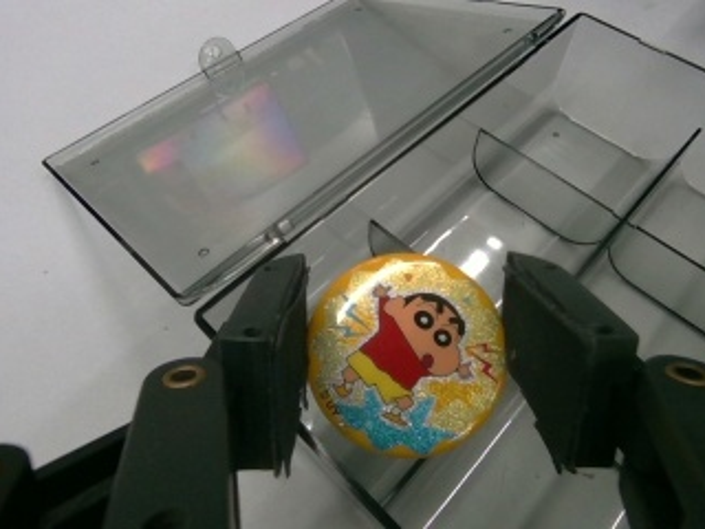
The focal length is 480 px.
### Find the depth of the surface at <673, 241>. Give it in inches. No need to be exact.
7 in

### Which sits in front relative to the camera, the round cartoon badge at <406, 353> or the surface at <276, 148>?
the round cartoon badge at <406, 353>

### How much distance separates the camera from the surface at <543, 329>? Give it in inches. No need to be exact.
3 in

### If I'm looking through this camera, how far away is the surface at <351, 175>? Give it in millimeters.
138 mm

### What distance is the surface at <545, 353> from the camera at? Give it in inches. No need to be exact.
3 in

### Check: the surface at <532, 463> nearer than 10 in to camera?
yes

